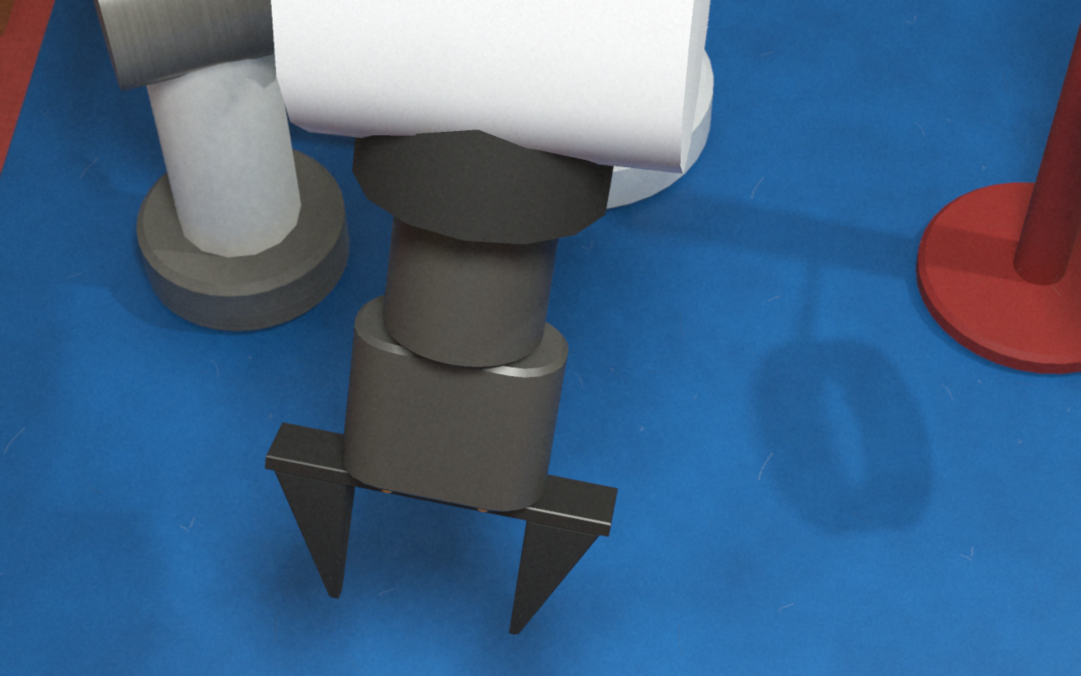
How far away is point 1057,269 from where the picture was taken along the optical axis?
0.933m

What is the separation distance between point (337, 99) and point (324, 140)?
1.596 ft

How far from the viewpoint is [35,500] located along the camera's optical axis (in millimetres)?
885

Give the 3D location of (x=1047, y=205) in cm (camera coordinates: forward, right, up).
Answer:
(90.0, 24.2, 6.3)

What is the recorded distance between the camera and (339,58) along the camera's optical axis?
0.535 m

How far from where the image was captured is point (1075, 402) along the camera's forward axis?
914 mm

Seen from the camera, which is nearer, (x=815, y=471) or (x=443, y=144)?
(x=443, y=144)

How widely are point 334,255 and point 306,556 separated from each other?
0.535ft

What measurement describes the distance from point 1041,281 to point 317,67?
511 millimetres

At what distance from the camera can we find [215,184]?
2.922 feet

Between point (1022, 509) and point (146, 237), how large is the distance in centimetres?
44.3

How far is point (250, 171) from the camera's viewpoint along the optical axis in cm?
89.0

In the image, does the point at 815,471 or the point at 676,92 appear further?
the point at 815,471

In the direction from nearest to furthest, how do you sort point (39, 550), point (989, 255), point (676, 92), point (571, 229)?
point (676, 92) < point (571, 229) < point (39, 550) < point (989, 255)

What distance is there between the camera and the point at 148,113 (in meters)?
1.044

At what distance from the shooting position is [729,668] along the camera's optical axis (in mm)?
826

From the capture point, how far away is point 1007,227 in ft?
3.168

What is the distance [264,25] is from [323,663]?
0.279 meters

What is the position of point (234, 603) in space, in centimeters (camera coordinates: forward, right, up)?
(84.9, -13.8, -11.9)

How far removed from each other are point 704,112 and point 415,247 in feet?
1.404

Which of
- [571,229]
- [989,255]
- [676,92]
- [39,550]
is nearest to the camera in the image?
[676,92]

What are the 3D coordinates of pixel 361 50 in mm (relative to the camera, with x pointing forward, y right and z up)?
(532, -51, 81)

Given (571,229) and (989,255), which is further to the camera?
(989,255)
